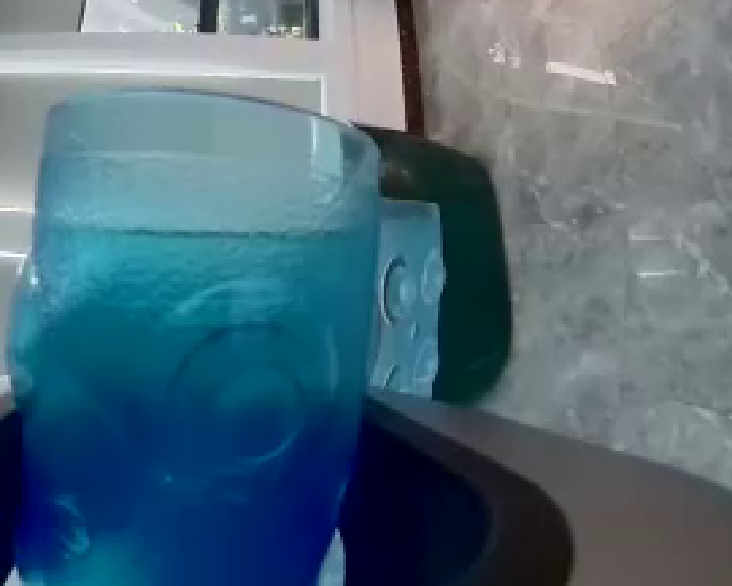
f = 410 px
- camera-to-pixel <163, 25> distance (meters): 1.72
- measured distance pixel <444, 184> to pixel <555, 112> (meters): 0.41
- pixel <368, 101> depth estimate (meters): 1.83
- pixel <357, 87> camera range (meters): 1.80
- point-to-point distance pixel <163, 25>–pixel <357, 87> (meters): 1.15
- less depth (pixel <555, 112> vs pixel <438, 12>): pixel <555, 112>
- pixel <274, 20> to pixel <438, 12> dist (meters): 0.96
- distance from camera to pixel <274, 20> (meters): 1.99
